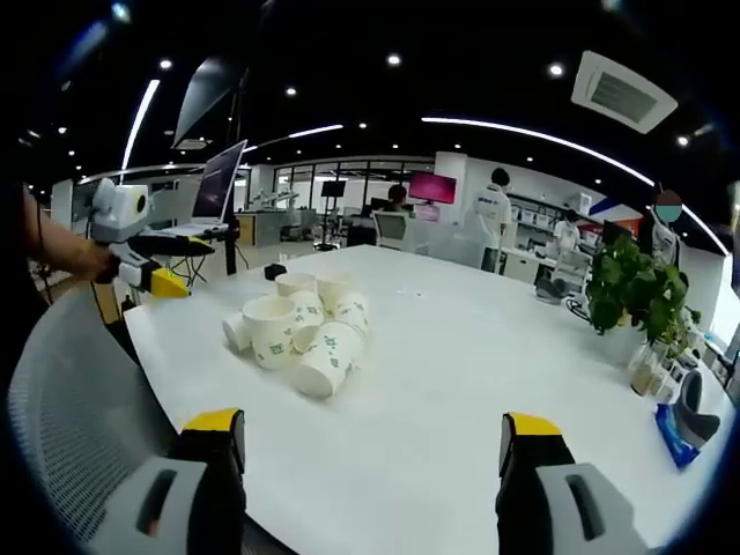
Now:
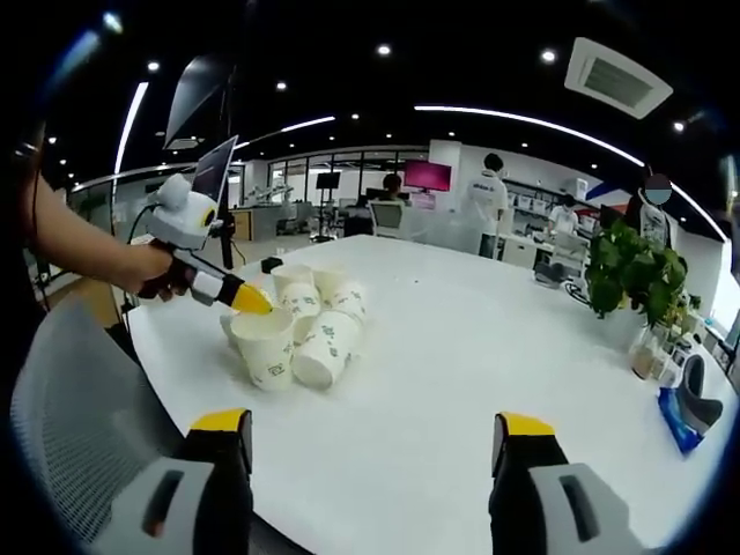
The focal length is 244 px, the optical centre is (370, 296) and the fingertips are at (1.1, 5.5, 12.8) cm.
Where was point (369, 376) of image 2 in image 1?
[369, 386]
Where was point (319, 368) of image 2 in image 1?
[320, 378]
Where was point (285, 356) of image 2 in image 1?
[286, 365]
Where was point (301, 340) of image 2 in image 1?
[303, 349]
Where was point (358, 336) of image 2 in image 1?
[360, 347]
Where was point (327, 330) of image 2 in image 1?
[329, 340]
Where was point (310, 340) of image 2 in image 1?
[312, 350]
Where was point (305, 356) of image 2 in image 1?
[307, 366]
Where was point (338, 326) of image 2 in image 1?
[340, 337]
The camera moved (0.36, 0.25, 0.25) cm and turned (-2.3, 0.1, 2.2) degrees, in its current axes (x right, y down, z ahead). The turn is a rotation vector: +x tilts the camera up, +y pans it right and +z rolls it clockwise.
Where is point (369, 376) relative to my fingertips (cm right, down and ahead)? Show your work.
Same point in image 1: (369, 386)
Lens distortion: small
Corrected for the turn = (369, 386) rotated by (2.3, -0.1, -2.2) degrees = (372, 375)
Shift in x = 372 - 369 = 3 px, too small to triangulate
Depth ≈ 30.2 cm
Right of the camera ≈ -0.1 cm
Down from the camera ≈ 10.2 cm
From the fingertips = (right, down, depth) - fingertips = (-0.1, 10.2, 30.2) - (1.1, 5.5, 12.8) = (-1.2, 4.7, 17.4) cm
Would closing now pinch that exact spot? no
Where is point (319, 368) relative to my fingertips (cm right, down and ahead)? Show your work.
Same point in image 1: (320, 378)
Lens distortion: small
Corrected for the turn = (320, 378) rotated by (2.3, -0.1, -2.2) degrees = (323, 369)
Shift in x = 323 - 319 = 4 px, too small to triangulate
Depth ≈ 25.3 cm
Right of the camera ≈ -5.5 cm
Down from the camera ≈ 7.7 cm
From the fingertips = (right, down, depth) - fingertips = (-5.5, 7.7, 25.3) - (1.1, 5.5, 12.8) = (-6.6, 2.2, 12.5) cm
Would closing now pinch that exact spot? no
